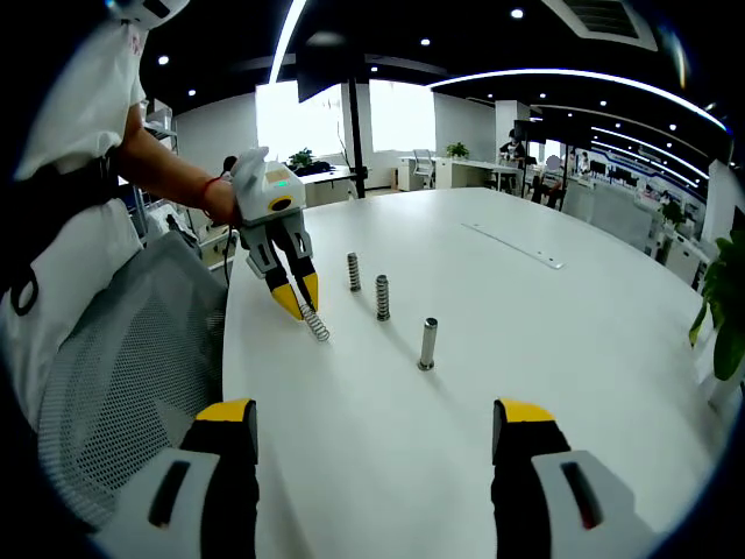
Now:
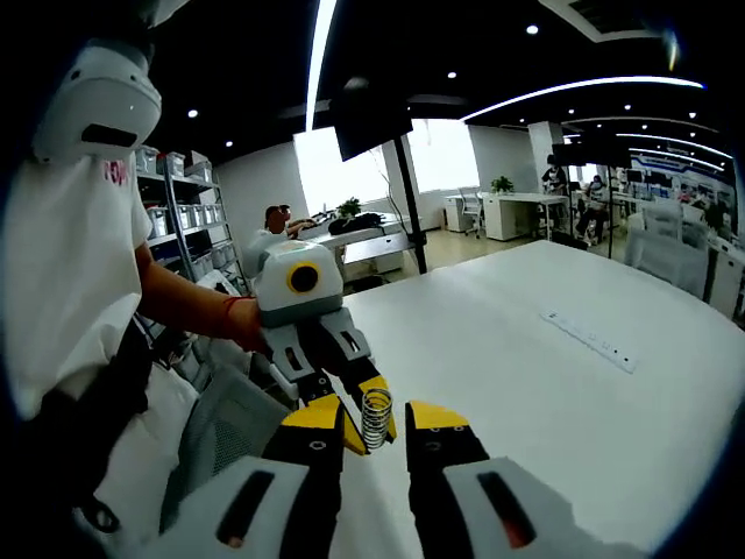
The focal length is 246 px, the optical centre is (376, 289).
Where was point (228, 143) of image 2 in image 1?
[191, 92]
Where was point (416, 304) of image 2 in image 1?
[351, 216]
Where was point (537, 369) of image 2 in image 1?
[459, 256]
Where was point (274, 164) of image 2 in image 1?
[233, 115]
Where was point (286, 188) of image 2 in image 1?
[242, 138]
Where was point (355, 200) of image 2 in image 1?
[308, 151]
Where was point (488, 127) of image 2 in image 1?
[454, 97]
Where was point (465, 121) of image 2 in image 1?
[431, 88]
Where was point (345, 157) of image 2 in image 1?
[302, 99]
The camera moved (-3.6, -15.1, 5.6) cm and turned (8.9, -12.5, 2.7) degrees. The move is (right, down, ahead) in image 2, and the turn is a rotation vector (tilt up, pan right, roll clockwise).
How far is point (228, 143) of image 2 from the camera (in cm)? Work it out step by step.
Match in image 1: (191, 92)
Lens distortion: too large to triangulate
Depth by eye ≈ 337.6 cm
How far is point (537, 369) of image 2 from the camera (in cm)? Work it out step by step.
Match in image 1: (459, 256)
Lens distortion: too large to triangulate
Depth by eye ≈ 36.1 cm
